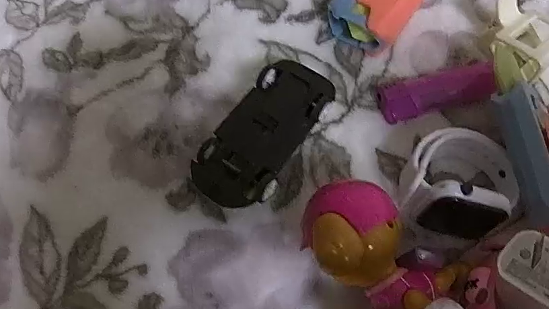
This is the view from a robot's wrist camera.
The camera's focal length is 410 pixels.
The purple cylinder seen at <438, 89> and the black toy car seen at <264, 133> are 9.7 cm apart.
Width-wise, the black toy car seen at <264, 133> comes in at 3.4 cm.
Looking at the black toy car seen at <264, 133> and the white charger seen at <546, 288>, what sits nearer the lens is the white charger.
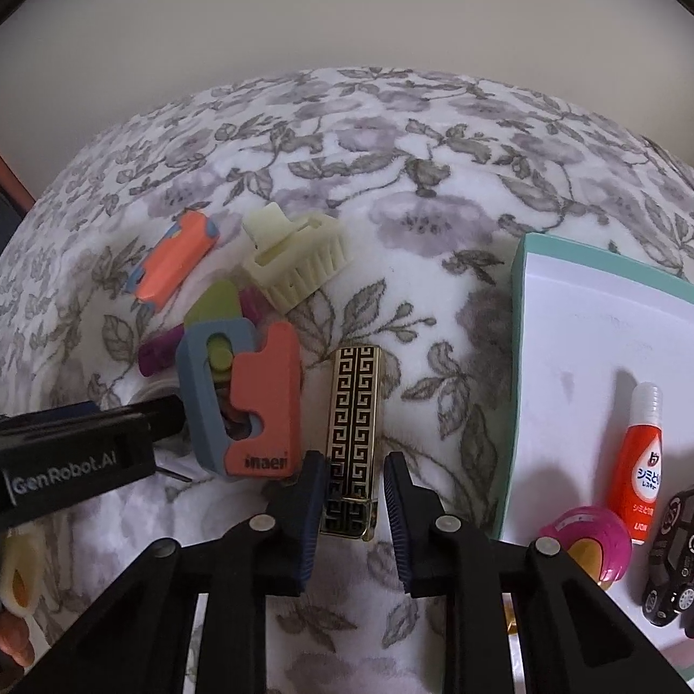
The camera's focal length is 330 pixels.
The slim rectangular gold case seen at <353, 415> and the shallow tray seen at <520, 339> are 7.3 cm apart.
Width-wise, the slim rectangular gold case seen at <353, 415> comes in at 1.9 cm.
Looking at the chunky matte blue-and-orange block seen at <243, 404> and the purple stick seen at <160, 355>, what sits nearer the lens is the chunky matte blue-and-orange block.
